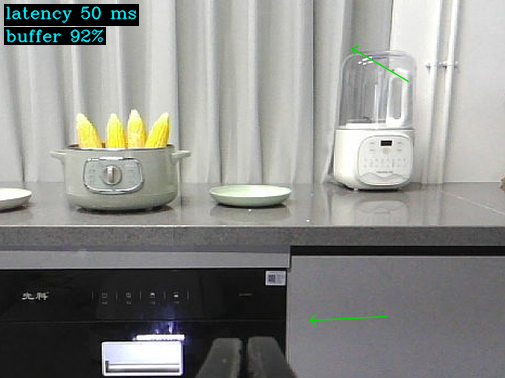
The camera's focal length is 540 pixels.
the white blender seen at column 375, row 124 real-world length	0.4 m
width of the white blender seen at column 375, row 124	0.2 m
